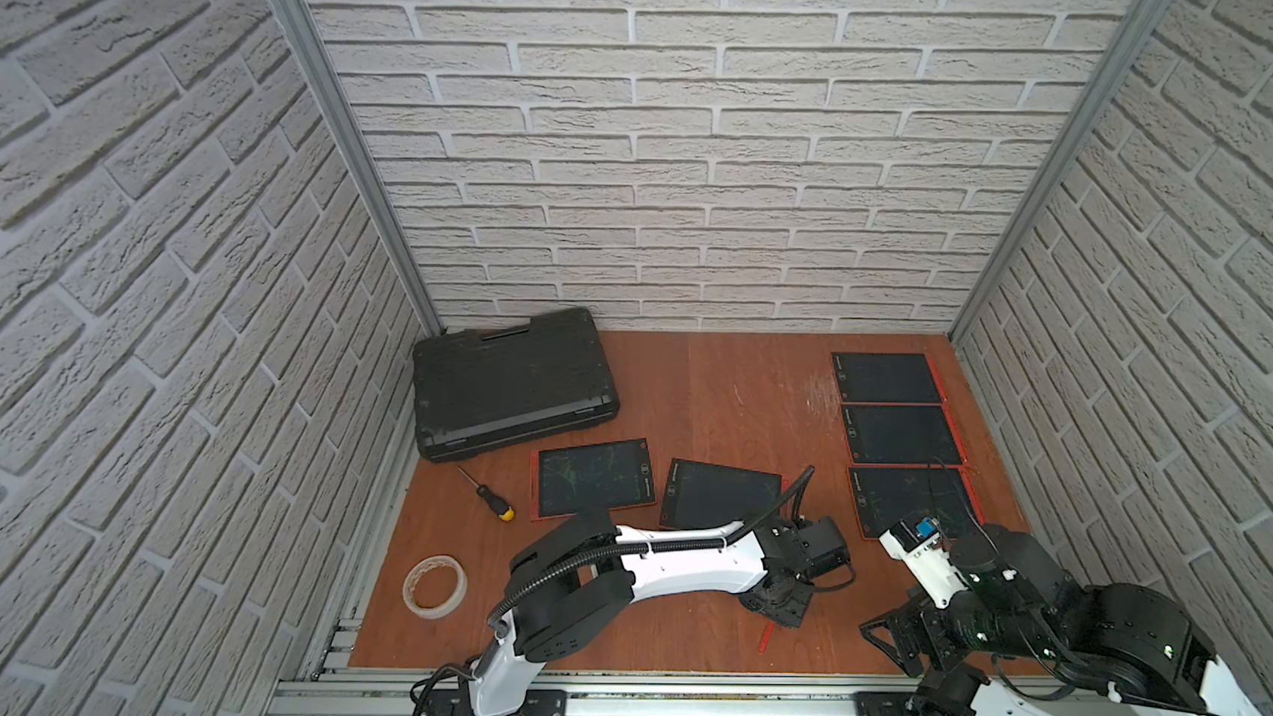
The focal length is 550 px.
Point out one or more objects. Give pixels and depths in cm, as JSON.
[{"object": "black plastic tool case", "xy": [549, 373], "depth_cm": 107.8}]
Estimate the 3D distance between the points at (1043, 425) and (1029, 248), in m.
0.338
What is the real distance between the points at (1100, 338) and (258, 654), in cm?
131.2
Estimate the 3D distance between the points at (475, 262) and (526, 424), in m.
0.383
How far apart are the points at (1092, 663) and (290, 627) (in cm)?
97.7
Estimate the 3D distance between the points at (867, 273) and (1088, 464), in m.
0.525
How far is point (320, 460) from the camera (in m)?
0.862
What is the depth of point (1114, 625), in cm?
42.8
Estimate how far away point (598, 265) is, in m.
1.136
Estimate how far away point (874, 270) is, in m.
1.151
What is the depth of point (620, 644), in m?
0.823
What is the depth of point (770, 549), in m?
0.607
